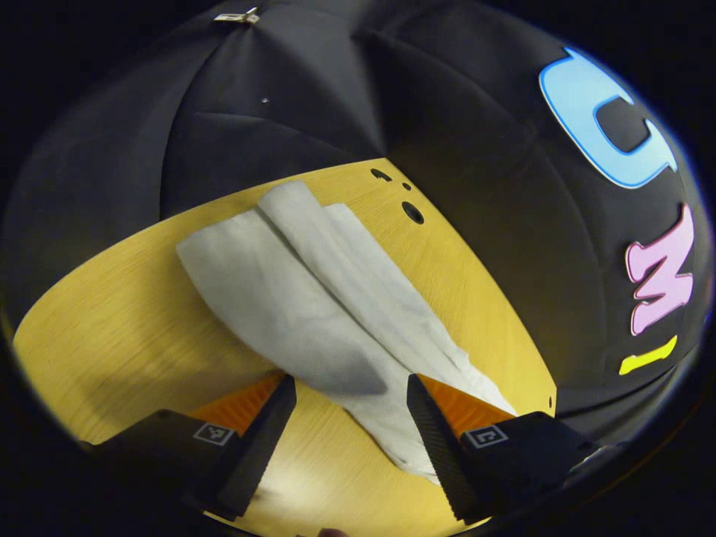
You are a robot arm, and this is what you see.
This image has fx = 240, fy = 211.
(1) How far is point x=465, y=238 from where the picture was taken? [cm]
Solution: approximately 55.5 cm
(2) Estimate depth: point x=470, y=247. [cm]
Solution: approximately 56.1 cm
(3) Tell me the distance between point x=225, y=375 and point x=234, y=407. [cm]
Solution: approximately 5.3 cm
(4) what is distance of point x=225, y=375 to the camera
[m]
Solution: approximately 0.125 m
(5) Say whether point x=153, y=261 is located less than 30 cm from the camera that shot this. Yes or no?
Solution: yes
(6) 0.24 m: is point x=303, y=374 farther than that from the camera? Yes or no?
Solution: no
